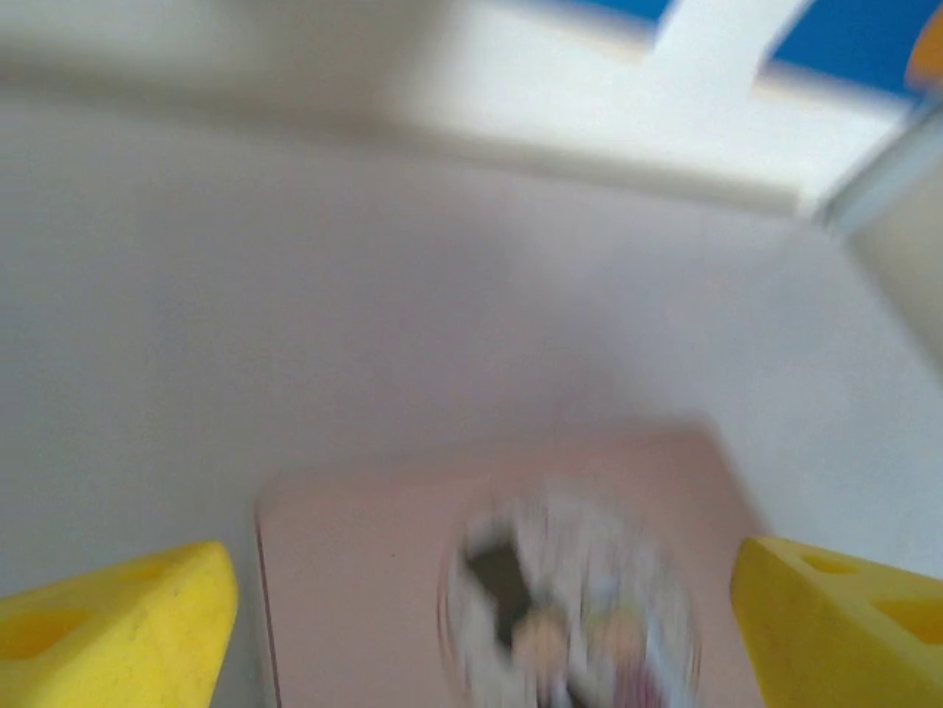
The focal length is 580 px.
pink lid pixel	<354, 574>
